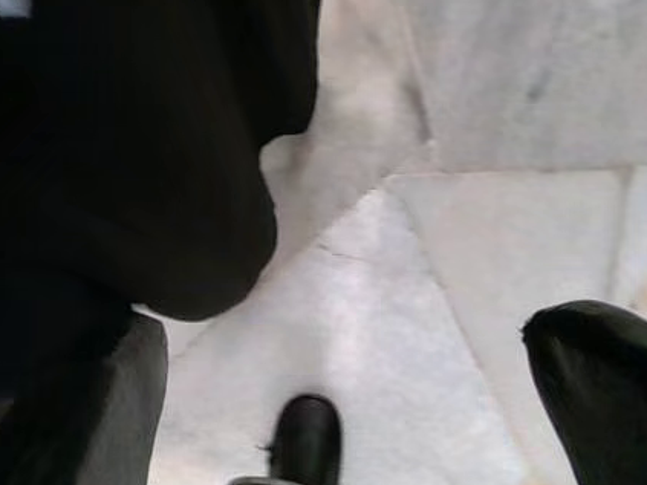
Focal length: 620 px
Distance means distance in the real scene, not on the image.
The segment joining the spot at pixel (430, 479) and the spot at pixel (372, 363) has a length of 13.4 cm.
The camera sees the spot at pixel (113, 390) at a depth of 6.9 cm.
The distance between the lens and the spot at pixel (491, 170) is 67.1 cm.
